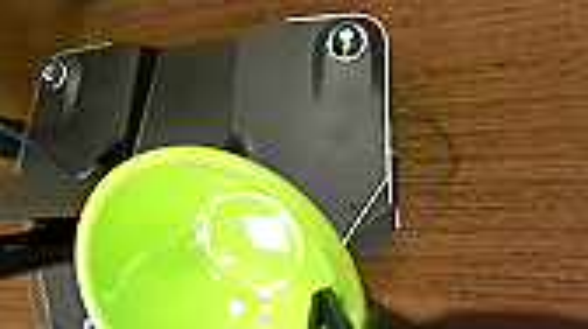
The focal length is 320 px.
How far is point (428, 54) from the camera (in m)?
0.574
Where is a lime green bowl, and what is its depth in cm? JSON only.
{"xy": [211, 250], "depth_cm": 17.2}
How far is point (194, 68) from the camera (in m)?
0.578
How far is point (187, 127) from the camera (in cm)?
54.3
